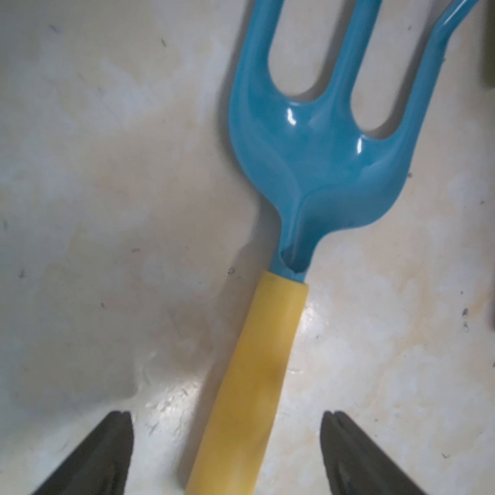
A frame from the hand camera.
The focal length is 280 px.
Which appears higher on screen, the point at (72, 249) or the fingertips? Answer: the point at (72, 249)
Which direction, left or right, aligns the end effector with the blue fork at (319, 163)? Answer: right
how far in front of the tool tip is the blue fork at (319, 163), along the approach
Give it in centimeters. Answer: 3.4
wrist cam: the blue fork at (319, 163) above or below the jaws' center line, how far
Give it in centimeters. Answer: up 7.2
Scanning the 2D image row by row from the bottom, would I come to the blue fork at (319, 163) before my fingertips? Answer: no
